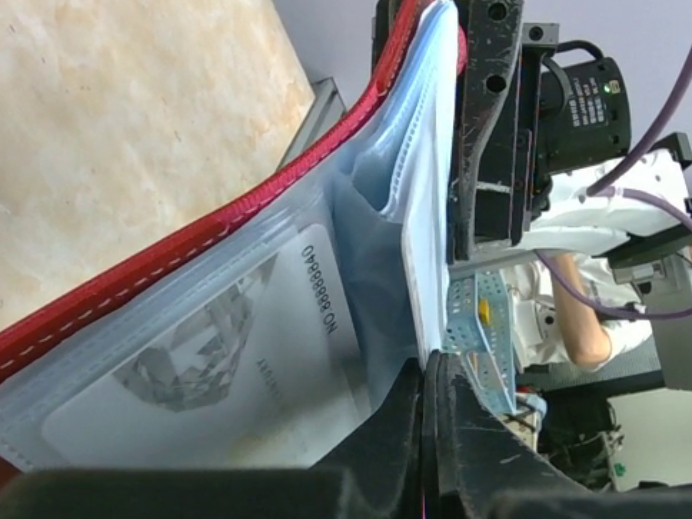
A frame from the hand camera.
Of point <406, 356> and point <102, 167>, the one in front from the camera's view is point <406, 356>.
Point <195, 175> has a depth from the camera of 44.7 centimetres.
The image puts point <180, 35> at a depth of 47.5 centimetres.
Point <12, 371> sits 9.1 centimetres from the camera.
The distance of point <195, 175> from point <406, 356> is about 34.0 centimetres.
